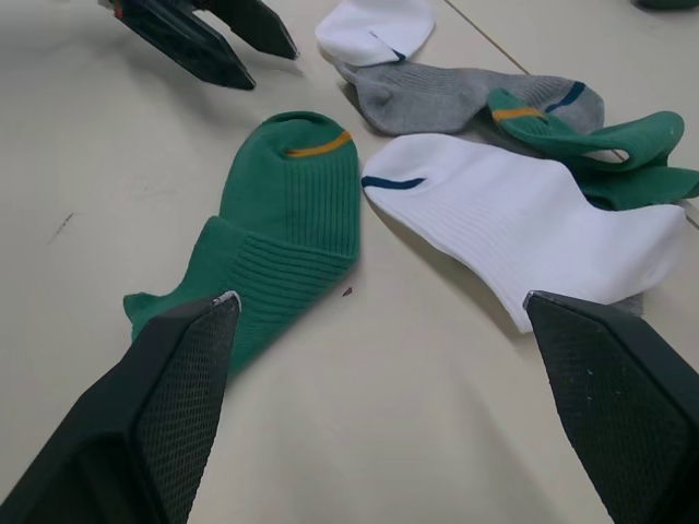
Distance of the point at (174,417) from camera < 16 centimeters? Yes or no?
yes

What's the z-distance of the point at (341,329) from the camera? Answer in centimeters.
I'd say 20.7 centimeters.

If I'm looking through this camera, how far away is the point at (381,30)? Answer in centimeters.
Close to 35.3 centimeters.

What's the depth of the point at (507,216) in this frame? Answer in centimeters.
Its depth is about 23.7 centimeters.

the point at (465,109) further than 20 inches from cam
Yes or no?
no

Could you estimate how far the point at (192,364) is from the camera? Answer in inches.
Depth: 3.0 inches.

